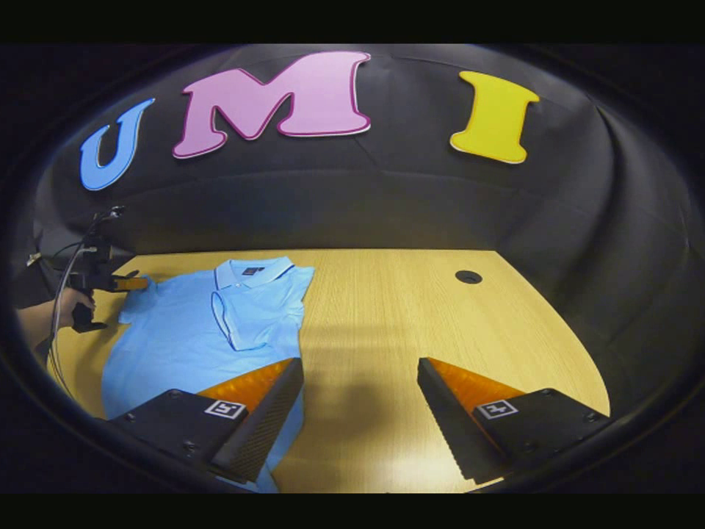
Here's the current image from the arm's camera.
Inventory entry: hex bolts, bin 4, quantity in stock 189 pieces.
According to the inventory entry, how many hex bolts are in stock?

There are 189 hex bolts in stock.

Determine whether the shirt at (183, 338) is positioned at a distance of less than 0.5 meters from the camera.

Yes

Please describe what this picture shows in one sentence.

A light blue polo shirt lies on a wooden table in front of a dark backdrop with large colourful letters, with gripper jaws visible in the foreground and another gripper at the left.

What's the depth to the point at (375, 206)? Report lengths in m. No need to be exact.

Approx. 0.45 meters

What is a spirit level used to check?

Whether a surface is level or plumb

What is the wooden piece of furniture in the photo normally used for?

Supporting objects or work

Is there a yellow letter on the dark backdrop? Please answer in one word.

Yes

